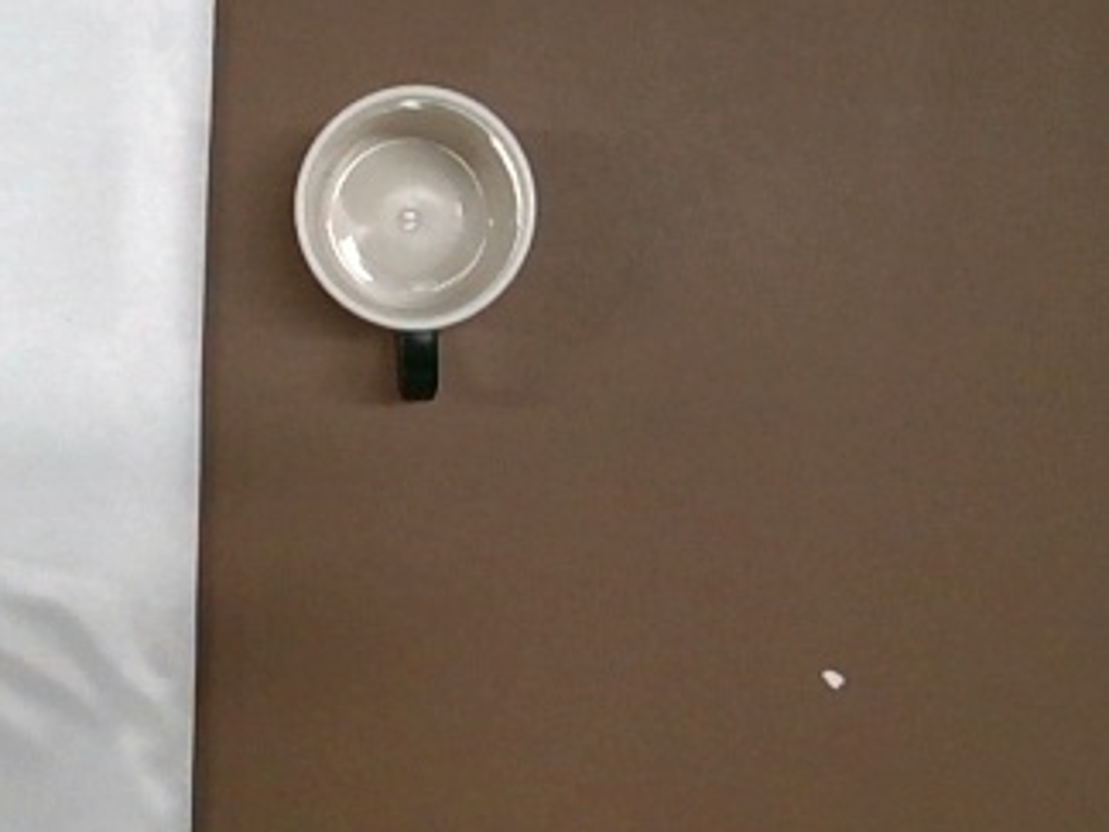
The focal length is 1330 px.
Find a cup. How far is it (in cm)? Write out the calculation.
Position in the image: (415, 183)
Edges: (346, 112), (485, 303)
Size in the image = √((485 − 346)² + (303 − 112)²) = 236 px
Actual size ≈ 10.1 cm
Depth = focal length × actual size / size in the image = 1330 × 10.1 / 236 = 56.9 cm
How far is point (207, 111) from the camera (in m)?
0.599
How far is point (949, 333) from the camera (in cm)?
60.5
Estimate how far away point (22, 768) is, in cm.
63.5
